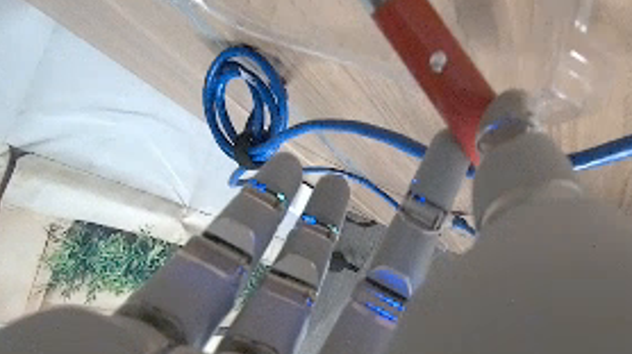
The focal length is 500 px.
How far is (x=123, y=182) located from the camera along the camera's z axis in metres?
0.734

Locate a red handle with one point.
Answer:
(419, 44)

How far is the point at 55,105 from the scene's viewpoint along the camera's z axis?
64.5 centimetres

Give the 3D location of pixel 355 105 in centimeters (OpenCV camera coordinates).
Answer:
(3.1, -4.6, 37.9)

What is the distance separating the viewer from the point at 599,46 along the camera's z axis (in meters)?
0.178

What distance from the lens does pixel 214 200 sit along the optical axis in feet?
2.839

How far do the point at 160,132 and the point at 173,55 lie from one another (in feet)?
0.877

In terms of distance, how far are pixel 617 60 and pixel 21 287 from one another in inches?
26.85

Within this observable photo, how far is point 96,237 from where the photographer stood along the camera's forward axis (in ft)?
2.372

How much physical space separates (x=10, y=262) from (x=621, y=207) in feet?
2.111

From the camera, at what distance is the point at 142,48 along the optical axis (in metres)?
0.538

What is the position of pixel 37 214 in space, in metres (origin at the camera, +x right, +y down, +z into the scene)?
(-0.313, 0.047, 0.657)

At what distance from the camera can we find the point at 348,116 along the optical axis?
416mm

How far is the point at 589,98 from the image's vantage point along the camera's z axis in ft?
0.700

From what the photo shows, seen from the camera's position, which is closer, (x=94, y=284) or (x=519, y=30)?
(x=519, y=30)

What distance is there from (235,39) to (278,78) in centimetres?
3.6
